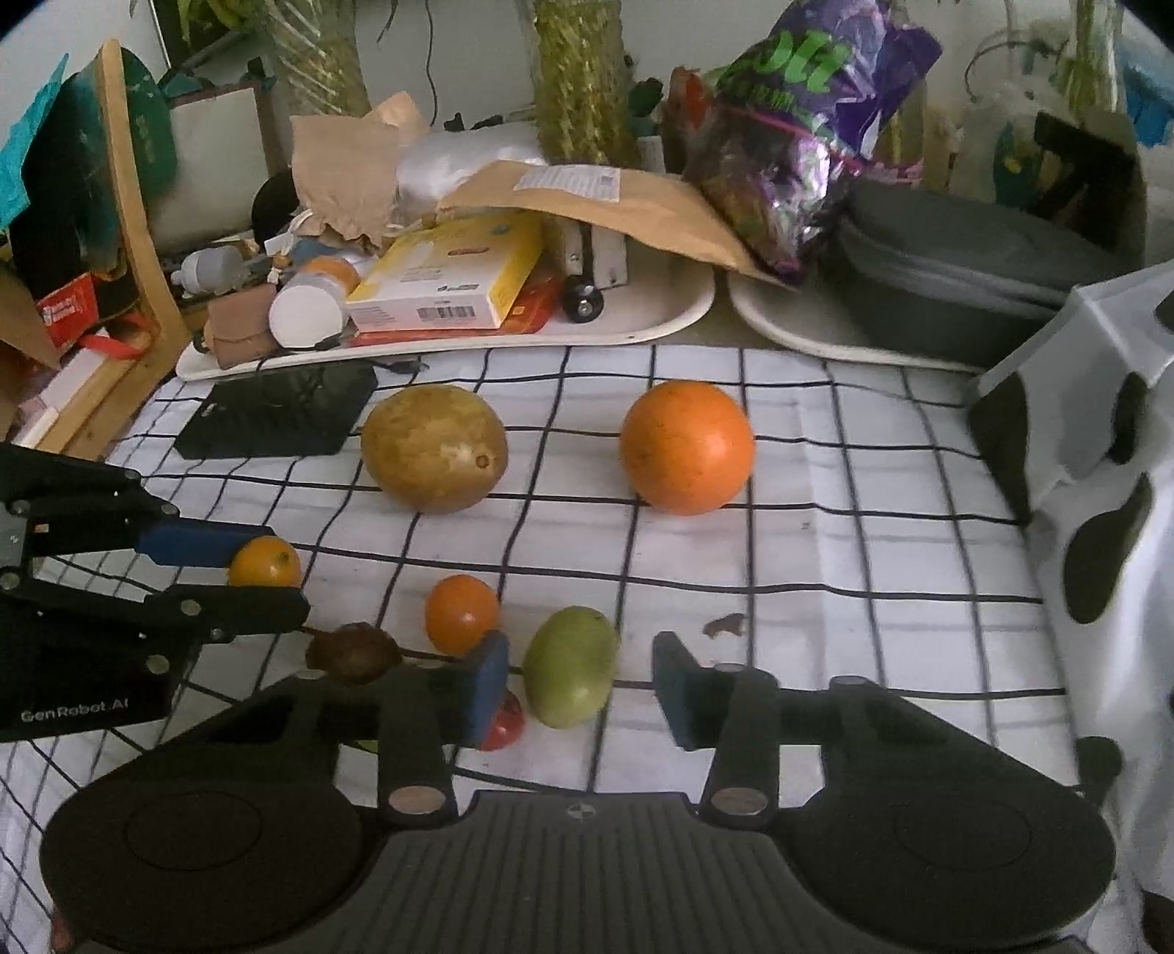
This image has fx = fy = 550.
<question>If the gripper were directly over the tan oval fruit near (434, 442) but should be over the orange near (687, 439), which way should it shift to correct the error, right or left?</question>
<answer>Right</answer>
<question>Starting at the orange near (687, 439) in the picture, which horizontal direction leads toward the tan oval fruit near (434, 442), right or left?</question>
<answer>Left</answer>
